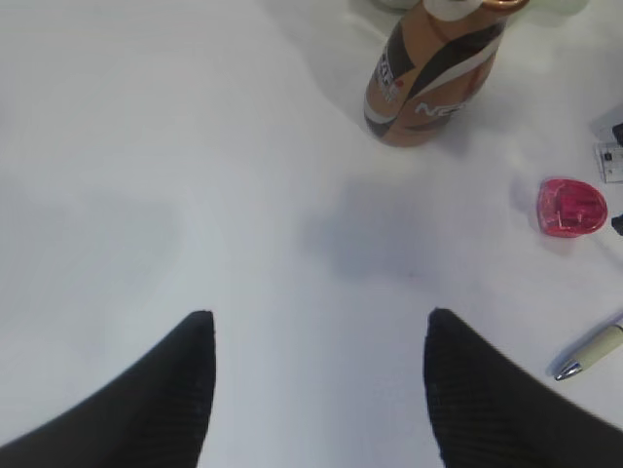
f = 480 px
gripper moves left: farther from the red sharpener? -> yes
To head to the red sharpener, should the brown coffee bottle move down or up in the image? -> down
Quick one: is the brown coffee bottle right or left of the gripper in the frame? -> right
